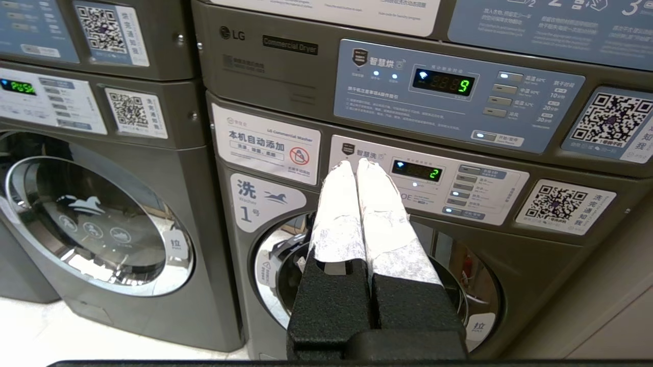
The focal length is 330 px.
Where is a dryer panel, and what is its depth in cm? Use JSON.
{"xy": [444, 84], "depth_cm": 40.7}
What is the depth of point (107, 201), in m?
0.767
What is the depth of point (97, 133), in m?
0.626
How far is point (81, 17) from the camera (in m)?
0.495
